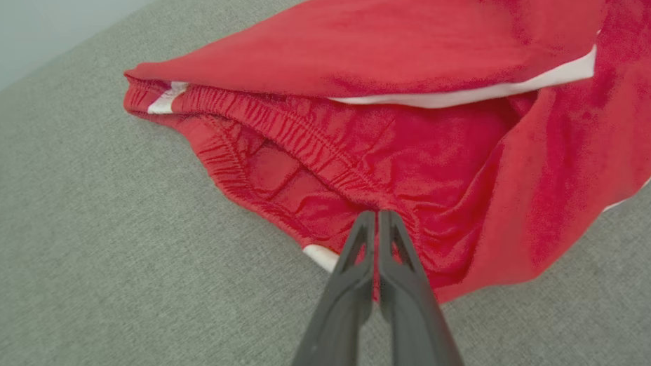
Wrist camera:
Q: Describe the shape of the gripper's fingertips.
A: narrow and tapered
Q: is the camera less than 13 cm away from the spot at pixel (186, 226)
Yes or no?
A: No
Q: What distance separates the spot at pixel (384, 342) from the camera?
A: Around 14.2 cm
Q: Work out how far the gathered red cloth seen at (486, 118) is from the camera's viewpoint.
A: Around 15.7 cm
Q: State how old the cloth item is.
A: I can't tell its age from a photo.
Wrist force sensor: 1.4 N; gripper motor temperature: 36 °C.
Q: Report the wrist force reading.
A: The wrist force sensor reads 1.4 N.
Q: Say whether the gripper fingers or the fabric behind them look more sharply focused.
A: the fabric
